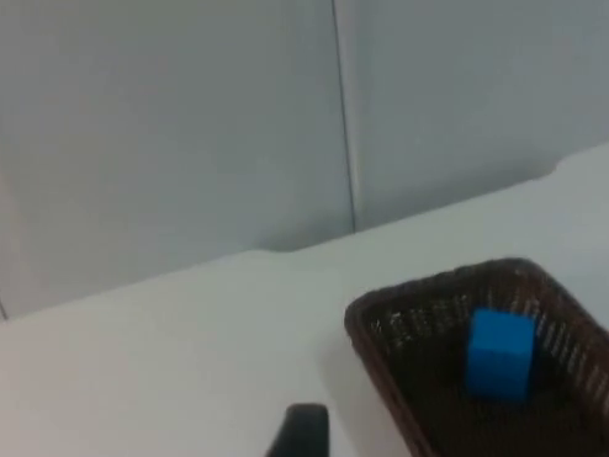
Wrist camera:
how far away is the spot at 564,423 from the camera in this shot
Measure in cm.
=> 59.8 centimetres
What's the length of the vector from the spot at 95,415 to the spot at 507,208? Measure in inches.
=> 20.1 inches
